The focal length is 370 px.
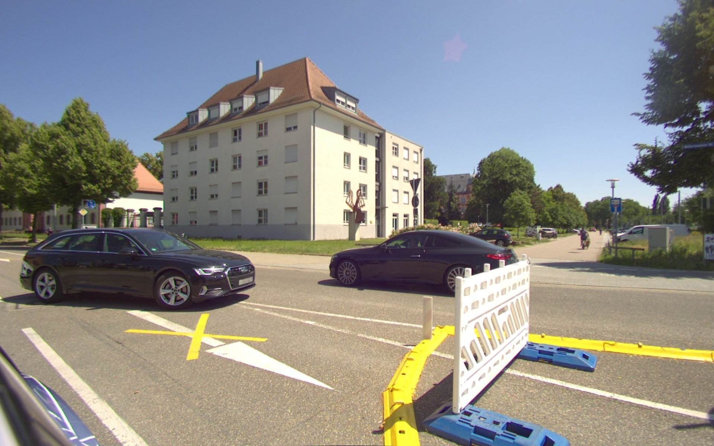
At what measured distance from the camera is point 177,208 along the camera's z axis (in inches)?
1691

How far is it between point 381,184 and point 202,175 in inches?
779

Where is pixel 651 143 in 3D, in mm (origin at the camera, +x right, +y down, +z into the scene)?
(14192, -3606, 17527)

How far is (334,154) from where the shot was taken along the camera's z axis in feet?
111

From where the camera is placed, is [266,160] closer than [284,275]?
No

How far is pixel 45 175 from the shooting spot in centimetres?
3329

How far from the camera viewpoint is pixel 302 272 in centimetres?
1312

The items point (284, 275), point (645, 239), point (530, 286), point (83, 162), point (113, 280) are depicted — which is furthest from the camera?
point (645, 239)

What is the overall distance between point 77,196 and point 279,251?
1799cm

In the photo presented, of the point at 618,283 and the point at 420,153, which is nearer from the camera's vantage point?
the point at 618,283

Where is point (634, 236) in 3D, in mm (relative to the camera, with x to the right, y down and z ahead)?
(24564, 1213, 32194)

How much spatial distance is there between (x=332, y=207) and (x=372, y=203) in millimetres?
6970

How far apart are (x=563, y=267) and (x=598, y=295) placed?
1.64 m

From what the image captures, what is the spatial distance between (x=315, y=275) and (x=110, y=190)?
82.4 ft

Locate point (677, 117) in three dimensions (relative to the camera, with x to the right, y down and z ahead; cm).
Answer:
(1267, -394, 1441)

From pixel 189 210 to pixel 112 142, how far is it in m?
12.5

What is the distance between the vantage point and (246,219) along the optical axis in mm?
36137

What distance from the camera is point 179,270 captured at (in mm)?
6692

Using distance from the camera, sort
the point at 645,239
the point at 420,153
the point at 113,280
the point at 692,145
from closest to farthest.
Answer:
the point at 113,280, the point at 692,145, the point at 645,239, the point at 420,153

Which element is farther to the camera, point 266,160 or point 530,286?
point 266,160

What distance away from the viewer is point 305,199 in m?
31.8

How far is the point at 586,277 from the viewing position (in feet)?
22.5

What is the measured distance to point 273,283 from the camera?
33.2 feet
